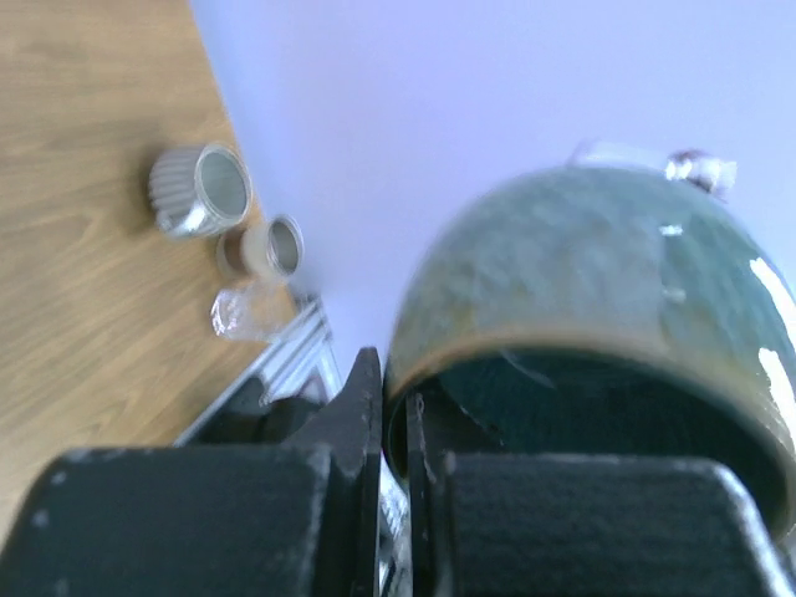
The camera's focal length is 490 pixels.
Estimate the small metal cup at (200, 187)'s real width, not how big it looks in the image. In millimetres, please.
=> 112 mm
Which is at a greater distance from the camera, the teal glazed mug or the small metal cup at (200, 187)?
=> the small metal cup
